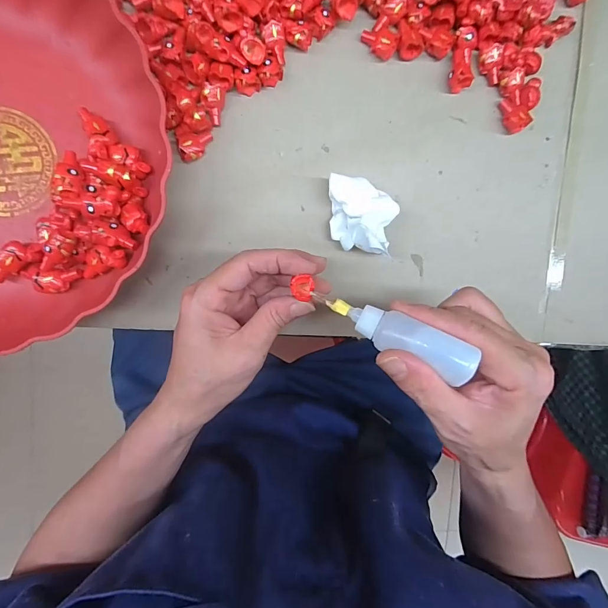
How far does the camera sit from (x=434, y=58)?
0.875ft

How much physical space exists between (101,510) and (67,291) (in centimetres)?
15.4

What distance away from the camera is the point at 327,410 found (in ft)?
1.288

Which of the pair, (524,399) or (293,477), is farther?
(293,477)

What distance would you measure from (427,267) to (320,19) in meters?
0.192

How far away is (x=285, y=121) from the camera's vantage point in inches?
10.48

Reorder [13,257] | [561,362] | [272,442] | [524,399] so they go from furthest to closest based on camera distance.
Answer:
[561,362] > [272,442] > [13,257] > [524,399]

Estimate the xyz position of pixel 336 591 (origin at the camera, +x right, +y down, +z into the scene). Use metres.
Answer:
(0.017, 0.147, 0.184)

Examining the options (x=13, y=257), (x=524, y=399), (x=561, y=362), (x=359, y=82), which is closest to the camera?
(x=524, y=399)

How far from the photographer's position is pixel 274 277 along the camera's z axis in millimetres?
246

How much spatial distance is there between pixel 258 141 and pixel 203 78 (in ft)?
0.176

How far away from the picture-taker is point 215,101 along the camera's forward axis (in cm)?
24.9

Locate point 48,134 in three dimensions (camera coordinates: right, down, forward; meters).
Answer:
(-0.178, -0.118, 0.251)

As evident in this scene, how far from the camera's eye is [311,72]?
26.4 centimetres

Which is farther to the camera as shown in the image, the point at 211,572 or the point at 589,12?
the point at 589,12

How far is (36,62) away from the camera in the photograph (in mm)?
250

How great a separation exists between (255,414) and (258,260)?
216 millimetres

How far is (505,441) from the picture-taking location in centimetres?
19.0

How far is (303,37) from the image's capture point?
0.811 ft

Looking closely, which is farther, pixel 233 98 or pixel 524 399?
pixel 233 98

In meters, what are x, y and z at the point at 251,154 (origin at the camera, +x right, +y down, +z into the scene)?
(-0.039, -0.110, 0.266)

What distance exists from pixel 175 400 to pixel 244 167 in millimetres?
170

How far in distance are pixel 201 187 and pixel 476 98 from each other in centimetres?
21.9
